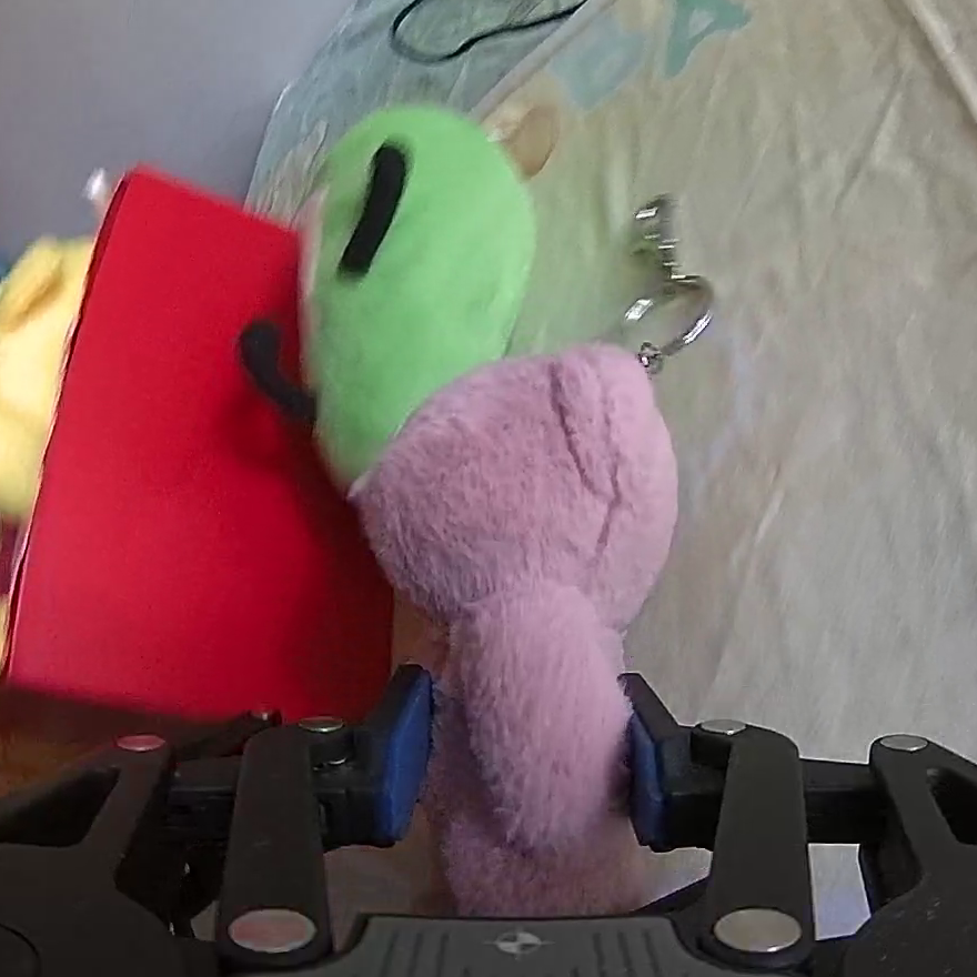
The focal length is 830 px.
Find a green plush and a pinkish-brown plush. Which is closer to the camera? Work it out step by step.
Green plush: at (416, 221), depth ≈ 21.8 cm
Pinkish-brown plush: at (521, 506), depth ≈ 13.2 cm
Comparison: 13.2 < 21.8
Closer: pinkish-brown plush
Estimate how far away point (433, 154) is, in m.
0.224
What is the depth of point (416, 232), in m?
0.218
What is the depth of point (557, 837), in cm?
11.3
